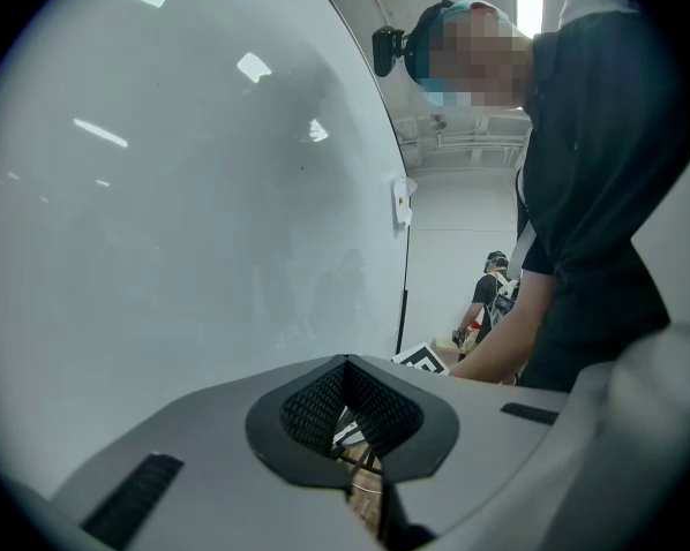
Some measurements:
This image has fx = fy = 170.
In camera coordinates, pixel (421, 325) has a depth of 1.985 m.
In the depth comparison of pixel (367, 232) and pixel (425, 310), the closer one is pixel (367, 232).
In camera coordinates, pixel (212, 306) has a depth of 0.106 m.
